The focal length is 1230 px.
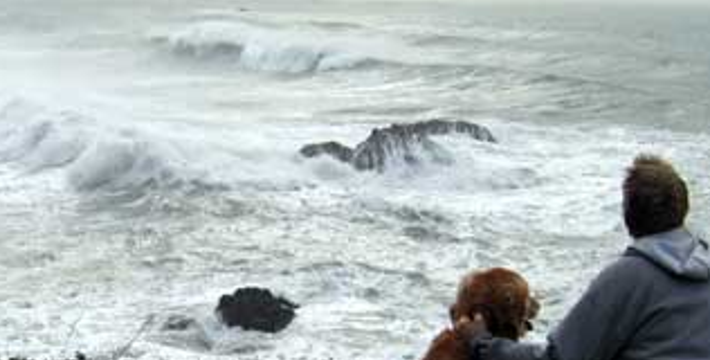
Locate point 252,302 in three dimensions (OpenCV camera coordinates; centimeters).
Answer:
(-116, 139, 1387)

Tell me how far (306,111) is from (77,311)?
26.3 m

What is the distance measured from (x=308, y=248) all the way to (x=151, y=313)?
4.38 meters

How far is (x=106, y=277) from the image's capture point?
15.8 m

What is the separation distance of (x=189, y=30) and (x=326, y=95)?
96.2 feet

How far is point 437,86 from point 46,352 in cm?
3772

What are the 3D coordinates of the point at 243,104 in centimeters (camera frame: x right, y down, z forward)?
(-384, -259, 4246)

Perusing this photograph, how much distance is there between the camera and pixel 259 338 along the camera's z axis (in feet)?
44.0

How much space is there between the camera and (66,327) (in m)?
13.5

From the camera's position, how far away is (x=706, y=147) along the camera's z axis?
101ft

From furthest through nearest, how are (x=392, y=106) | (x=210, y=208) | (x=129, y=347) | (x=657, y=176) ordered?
(x=392, y=106)
(x=210, y=208)
(x=129, y=347)
(x=657, y=176)

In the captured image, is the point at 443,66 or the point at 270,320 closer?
the point at 270,320

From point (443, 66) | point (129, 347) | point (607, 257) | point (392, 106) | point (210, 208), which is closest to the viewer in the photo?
point (129, 347)

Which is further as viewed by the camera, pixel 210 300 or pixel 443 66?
pixel 443 66

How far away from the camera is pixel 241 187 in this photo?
906 inches

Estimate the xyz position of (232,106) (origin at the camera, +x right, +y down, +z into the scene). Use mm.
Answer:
(-4108, -2444, 41252)

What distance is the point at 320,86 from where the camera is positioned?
5086 centimetres

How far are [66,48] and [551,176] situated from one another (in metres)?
49.9

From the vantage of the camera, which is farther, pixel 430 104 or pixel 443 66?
pixel 443 66

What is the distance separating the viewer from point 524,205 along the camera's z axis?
22419mm

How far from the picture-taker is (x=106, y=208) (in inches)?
831

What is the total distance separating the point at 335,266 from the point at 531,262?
2.92 meters

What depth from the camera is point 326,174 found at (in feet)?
82.7
